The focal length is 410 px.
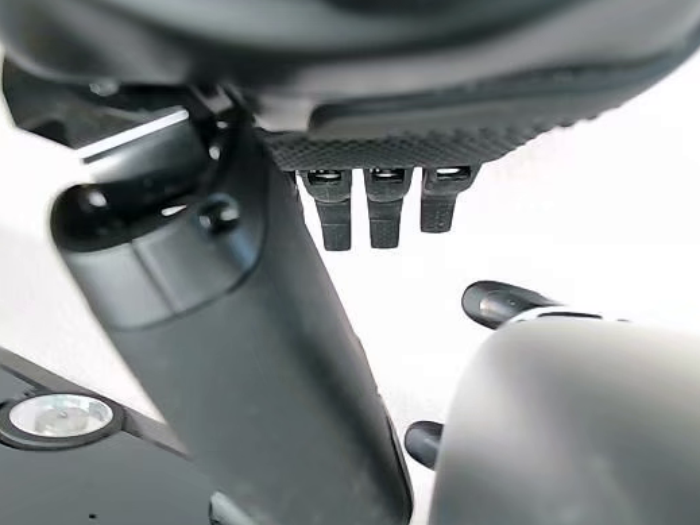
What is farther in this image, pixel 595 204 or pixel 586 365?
pixel 595 204

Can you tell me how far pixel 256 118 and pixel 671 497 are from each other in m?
0.109

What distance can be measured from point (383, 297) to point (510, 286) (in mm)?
166

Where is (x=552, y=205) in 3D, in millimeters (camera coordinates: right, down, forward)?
(250, -70, 521)

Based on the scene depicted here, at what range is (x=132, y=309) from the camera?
0.059m

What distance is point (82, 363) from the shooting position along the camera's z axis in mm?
710

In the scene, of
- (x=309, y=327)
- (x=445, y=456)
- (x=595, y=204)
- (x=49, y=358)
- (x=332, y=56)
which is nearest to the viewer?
(x=332, y=56)

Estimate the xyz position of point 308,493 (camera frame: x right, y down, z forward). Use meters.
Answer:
(-0.009, 0.050, 0.085)

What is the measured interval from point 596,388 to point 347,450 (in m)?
0.082

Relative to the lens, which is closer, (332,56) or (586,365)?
(332,56)

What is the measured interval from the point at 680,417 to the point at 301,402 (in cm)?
11.0

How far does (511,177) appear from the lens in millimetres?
534

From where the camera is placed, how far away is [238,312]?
0.209 feet

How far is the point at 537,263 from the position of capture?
52.4 centimetres

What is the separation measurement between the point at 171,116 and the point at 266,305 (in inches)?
1.25

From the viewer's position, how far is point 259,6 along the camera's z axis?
0.047 metres

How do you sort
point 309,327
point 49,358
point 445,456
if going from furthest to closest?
point 49,358
point 445,456
point 309,327

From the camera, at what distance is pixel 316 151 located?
91 millimetres

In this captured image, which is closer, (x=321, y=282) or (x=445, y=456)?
(x=321, y=282)

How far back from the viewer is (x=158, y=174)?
0.204 ft

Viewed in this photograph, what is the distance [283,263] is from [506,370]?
0.096 meters

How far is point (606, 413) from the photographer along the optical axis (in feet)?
0.372

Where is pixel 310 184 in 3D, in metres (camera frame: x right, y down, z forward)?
(-0.013, -0.026, 0.134)
